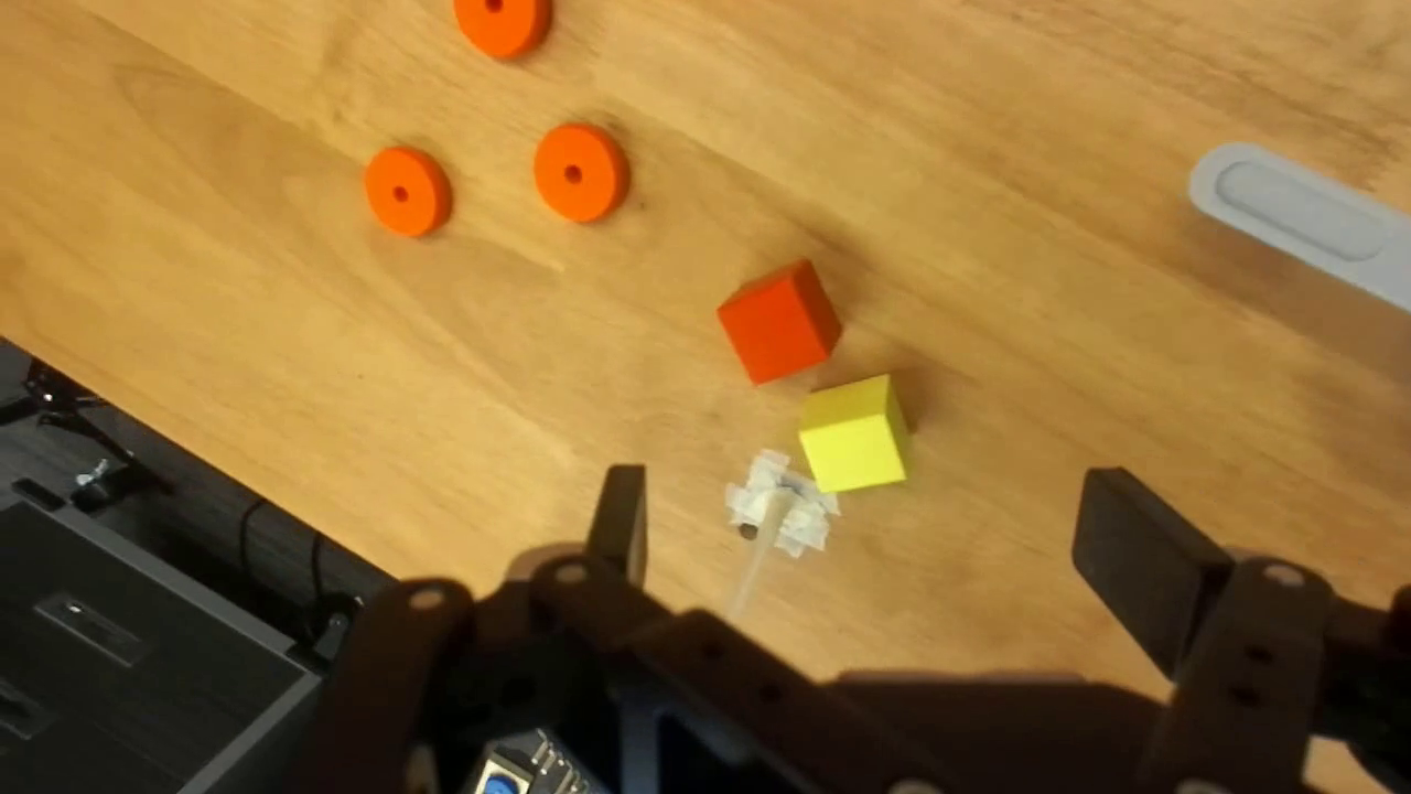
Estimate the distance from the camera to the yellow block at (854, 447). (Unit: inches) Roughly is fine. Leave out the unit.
12

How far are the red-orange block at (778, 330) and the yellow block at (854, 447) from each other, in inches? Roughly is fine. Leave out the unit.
2

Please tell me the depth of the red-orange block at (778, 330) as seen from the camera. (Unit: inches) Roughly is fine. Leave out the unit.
11

